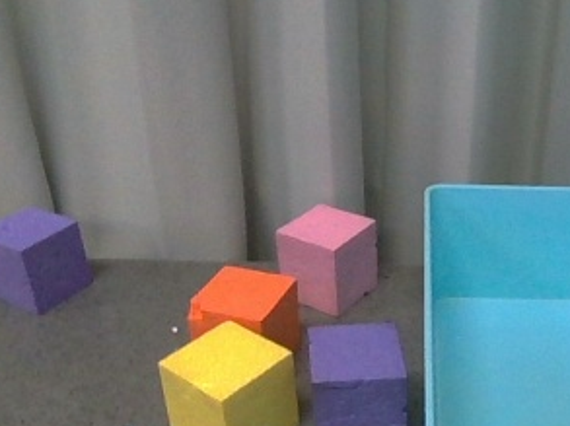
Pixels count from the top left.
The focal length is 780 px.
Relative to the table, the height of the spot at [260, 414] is 0.04 m.
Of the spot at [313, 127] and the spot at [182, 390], the spot at [313, 127] is higher.
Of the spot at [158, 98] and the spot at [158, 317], the spot at [158, 98] is higher.
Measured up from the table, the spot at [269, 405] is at 0.04 m.
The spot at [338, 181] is 0.09 m above the table.
